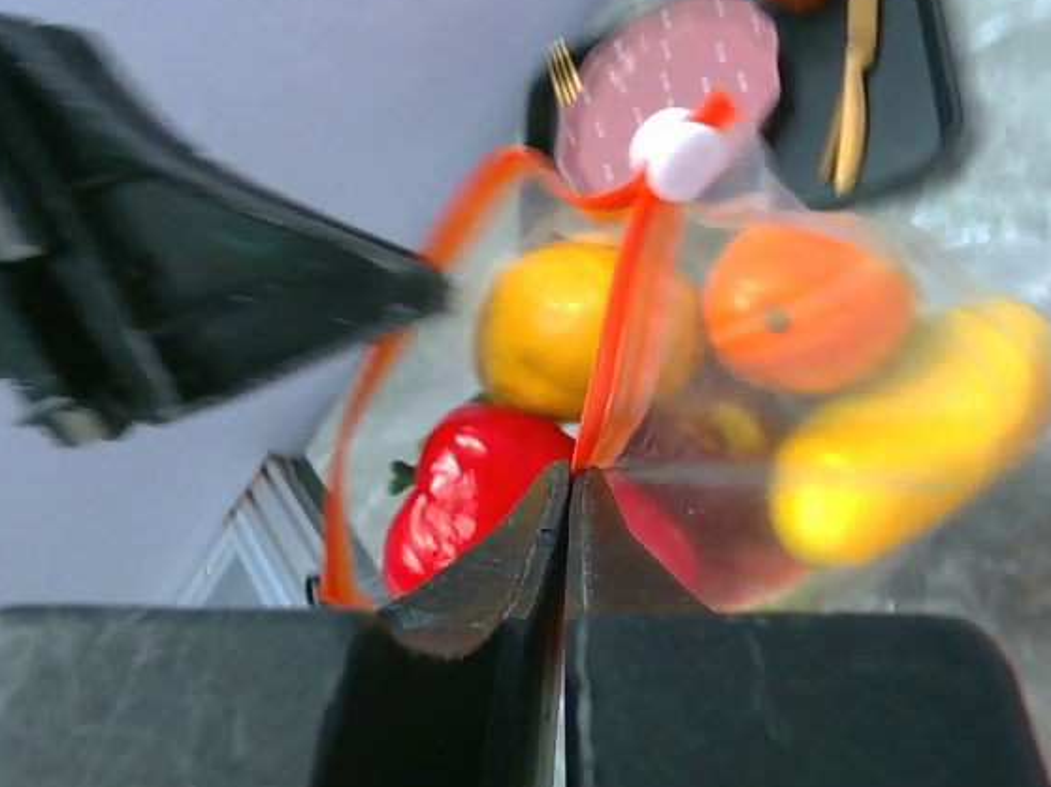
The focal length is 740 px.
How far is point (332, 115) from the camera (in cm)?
62.9
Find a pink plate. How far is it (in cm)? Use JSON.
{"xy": [707, 40], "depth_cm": 59.1}
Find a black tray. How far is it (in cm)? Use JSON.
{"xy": [912, 81], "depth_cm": 49.2}
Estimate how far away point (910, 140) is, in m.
0.48
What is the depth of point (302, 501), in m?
0.72
